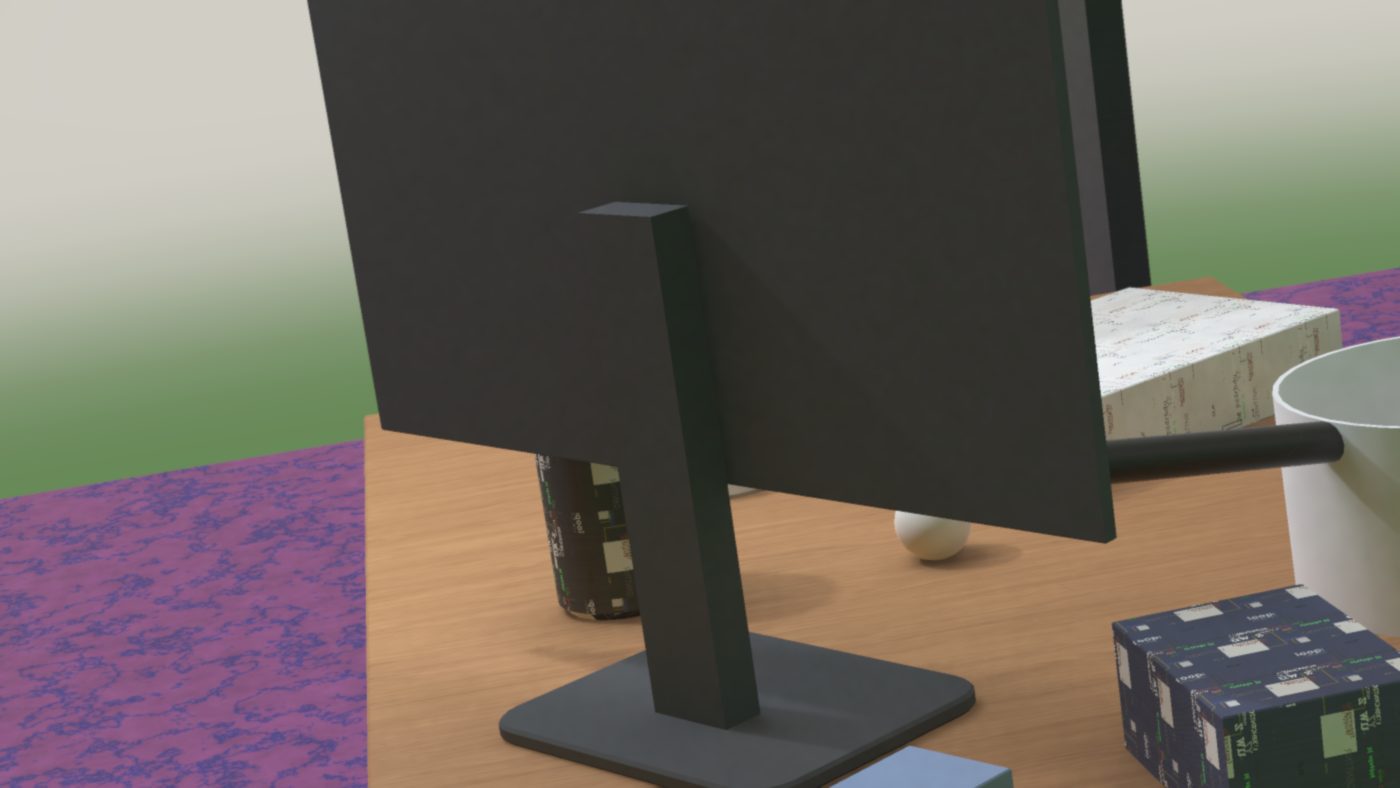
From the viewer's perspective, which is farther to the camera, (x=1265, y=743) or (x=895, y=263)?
(x=895, y=263)

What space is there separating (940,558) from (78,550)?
411.4 centimetres

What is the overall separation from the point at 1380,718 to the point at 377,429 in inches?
45.10

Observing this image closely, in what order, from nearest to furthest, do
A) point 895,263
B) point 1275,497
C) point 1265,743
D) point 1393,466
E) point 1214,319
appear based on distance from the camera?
point 1265,743 → point 895,263 → point 1393,466 → point 1275,497 → point 1214,319

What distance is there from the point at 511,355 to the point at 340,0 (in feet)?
0.731

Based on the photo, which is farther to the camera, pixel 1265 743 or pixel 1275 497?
pixel 1275 497

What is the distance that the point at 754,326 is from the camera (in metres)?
1.380

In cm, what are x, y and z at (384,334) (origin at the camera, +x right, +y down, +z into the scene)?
(-18.2, -3.4, 161.7)

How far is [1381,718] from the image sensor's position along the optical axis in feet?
4.019

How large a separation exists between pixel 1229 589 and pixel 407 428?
18.82 inches

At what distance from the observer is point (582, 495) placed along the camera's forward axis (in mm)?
1648

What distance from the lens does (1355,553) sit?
146.5 centimetres

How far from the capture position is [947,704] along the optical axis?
1.431 metres

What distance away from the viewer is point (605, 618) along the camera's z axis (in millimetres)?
1671

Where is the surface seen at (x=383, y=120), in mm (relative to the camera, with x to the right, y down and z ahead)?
(-176, -152, 1562)

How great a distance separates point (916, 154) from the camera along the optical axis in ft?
4.160

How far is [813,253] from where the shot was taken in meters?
1.335
